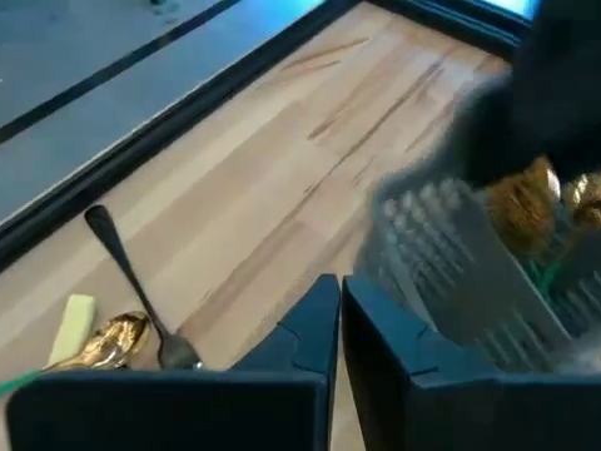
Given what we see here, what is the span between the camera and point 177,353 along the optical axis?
288 mm

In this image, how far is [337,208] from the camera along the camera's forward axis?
367mm

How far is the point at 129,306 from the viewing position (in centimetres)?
31.0

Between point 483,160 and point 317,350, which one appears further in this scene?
point 483,160

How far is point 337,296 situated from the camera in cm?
9.1

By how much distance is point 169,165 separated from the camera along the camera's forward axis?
38.4cm

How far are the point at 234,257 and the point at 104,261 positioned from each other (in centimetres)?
10.6

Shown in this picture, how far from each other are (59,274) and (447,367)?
337 mm

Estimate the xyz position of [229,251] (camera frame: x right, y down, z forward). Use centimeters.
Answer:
(-5.9, 2.1, 33.9)

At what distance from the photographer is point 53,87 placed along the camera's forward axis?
154.5cm

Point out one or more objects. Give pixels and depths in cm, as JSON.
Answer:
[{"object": "black utensil", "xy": [130, 282], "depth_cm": 31.8}, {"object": "gold spoon", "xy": [113, 341], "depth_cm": 27.6}]

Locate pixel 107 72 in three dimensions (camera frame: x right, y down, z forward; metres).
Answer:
(-0.774, -0.613, 1.608)

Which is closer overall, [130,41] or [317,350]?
[317,350]

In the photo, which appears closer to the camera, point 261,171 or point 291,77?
point 261,171

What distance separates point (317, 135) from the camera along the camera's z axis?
0.42m

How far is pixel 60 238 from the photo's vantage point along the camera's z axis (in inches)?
13.22

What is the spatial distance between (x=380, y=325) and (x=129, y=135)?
0.36m
